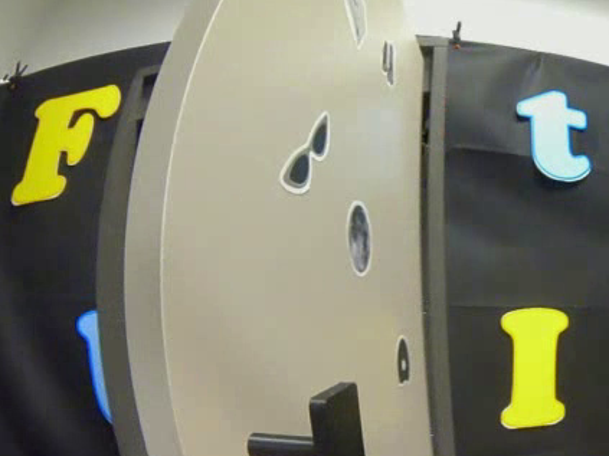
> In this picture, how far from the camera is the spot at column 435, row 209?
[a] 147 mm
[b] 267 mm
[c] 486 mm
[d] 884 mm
c
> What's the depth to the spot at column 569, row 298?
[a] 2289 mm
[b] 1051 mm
b
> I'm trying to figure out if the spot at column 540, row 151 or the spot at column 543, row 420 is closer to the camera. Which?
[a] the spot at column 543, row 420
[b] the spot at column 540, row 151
a
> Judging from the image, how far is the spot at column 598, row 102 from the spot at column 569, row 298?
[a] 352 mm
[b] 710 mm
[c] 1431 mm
b
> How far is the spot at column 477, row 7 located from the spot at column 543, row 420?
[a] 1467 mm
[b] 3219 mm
a
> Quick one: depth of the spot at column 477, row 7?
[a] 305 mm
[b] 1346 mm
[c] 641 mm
b
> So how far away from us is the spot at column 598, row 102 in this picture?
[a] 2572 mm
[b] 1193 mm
b
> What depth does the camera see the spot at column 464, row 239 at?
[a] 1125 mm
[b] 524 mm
a
